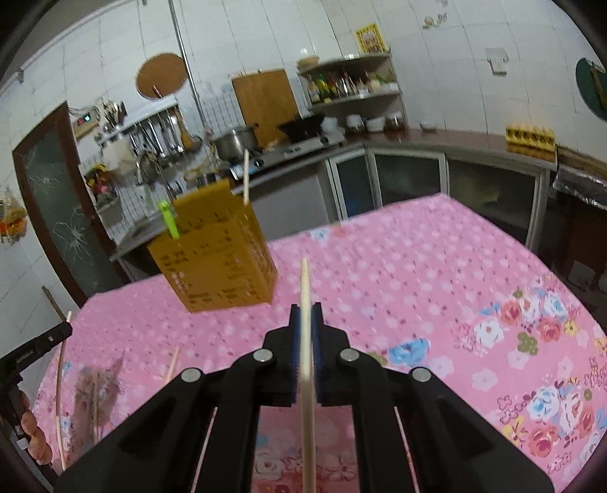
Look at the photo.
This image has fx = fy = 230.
Which of point (475, 206) and point (280, 234) is the camera farther from? Answer: Probably point (280, 234).
How far does the camera sit from point (298, 228)? Give it in m. Answer: 1.34 m from the camera.
From the camera, how far is point (281, 184)? Give it in m. Answer: Somewhere near 1.19 m.
